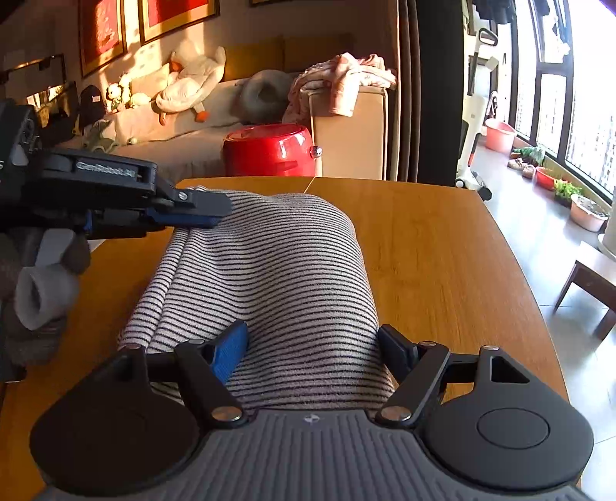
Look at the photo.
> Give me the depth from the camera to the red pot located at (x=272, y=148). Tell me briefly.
65.0 centimeters from the camera.
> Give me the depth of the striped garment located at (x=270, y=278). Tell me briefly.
14.8 centimeters from the camera.
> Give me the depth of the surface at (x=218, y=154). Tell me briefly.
100.7 centimeters from the camera.
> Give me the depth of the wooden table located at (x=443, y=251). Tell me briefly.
27.8 centimeters from the camera.
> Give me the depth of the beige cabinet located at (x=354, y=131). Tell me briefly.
81.4 centimeters from the camera.
